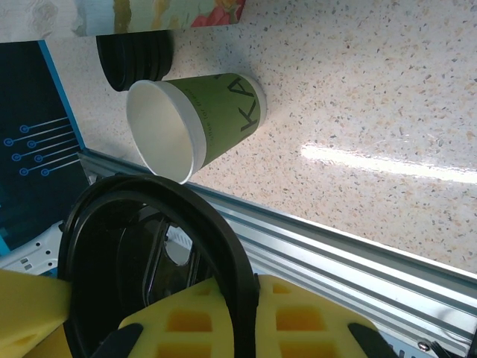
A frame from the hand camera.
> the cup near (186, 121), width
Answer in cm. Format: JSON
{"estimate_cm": 7.5}
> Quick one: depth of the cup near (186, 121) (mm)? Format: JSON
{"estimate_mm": 206}
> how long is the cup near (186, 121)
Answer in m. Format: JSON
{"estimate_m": 0.124}
